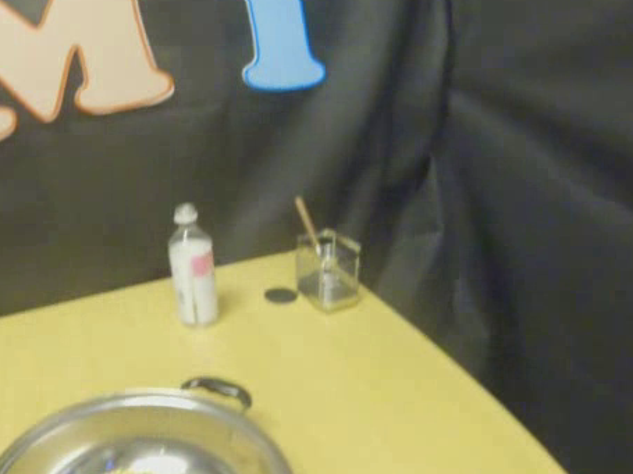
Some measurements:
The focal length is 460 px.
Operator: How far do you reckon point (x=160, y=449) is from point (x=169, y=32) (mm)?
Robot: 678 mm.
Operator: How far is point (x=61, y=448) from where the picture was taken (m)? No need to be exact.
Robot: 0.33 m.
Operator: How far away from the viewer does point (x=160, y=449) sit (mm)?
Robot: 362 mm.
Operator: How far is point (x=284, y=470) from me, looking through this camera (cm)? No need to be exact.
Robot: 31 cm.
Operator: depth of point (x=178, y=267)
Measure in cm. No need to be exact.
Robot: 60 cm.
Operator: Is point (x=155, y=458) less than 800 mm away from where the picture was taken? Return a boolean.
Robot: True
